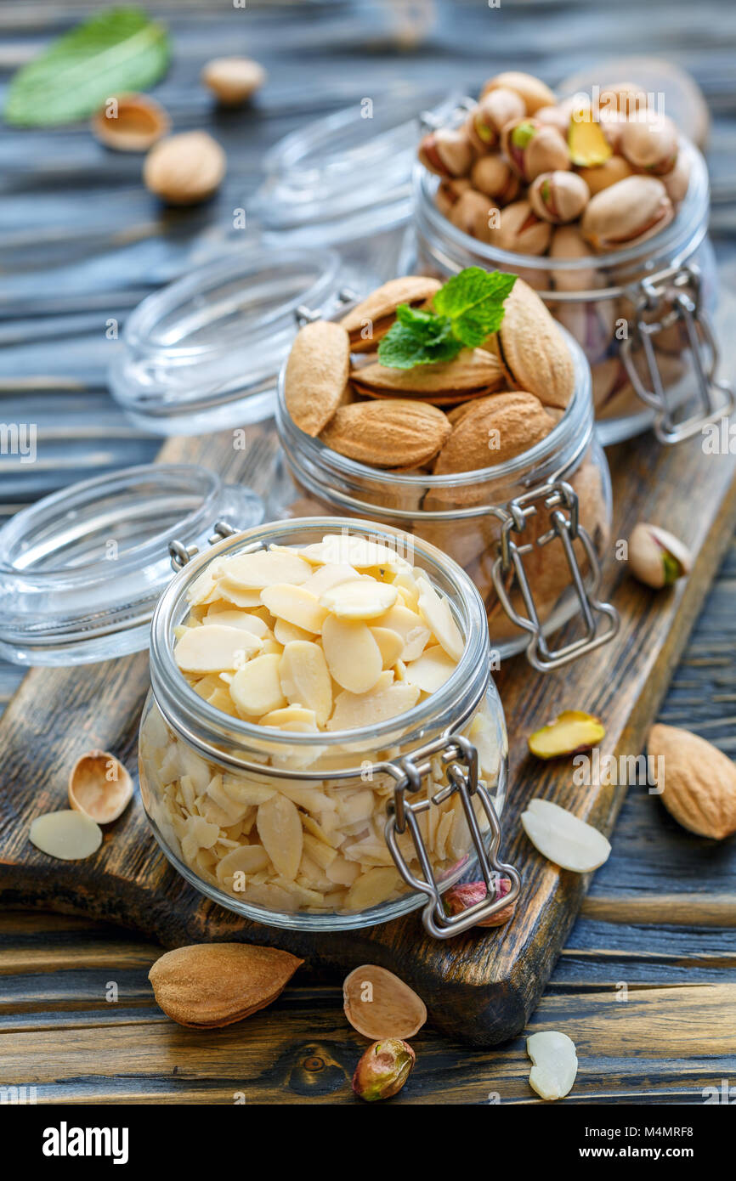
Which one is farther, camera-wise: the glass jar lid at (218, 339) or the metal wire clasp at (410, 814)? Answer in a sentence. Comparing the metal wire clasp at (410, 814) and the glass jar lid at (218, 339), the more distant object is the glass jar lid.
From this vantage point, how far off is the whole almond in shell at (220, 981)? Answer in a sentence. The distance between the lens and the whole almond in shell at (220, 981) is 42.6 cm.
distance from camera to the spot at pixel (724, 920)? Answer in a sentence. Seen from the camera, the spot at pixel (724, 920) lies at a depth of 44.8 cm.
Work out whether the spot at pixel (263, 272) or the glass jar at (331, 780) is the more distant one. Answer in a sentence. Between the spot at pixel (263, 272) and the glass jar at (331, 780), the greater distance from the camera belongs to the spot at pixel (263, 272).
Check which of the spot at pixel (474, 243) and the spot at pixel (31, 184) is farther from the camera. Answer in a sentence. In terms of distance to the camera, between the spot at pixel (474, 243) and the spot at pixel (31, 184) the larger belongs to the spot at pixel (31, 184).
